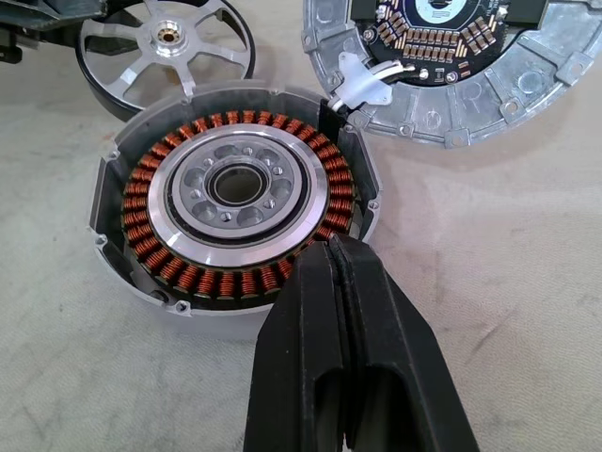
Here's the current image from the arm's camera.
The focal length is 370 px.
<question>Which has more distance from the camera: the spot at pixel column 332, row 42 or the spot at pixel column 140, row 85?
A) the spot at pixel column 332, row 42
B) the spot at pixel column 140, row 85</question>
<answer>B</answer>
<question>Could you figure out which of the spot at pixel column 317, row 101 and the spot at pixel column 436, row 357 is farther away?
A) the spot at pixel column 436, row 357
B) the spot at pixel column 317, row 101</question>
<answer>B</answer>
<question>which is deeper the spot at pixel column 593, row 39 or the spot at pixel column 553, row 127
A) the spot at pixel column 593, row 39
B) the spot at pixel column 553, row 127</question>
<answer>B</answer>
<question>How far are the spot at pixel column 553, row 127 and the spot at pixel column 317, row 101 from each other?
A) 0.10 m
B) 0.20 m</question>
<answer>A</answer>
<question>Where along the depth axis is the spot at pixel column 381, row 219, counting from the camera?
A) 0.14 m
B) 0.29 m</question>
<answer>A</answer>
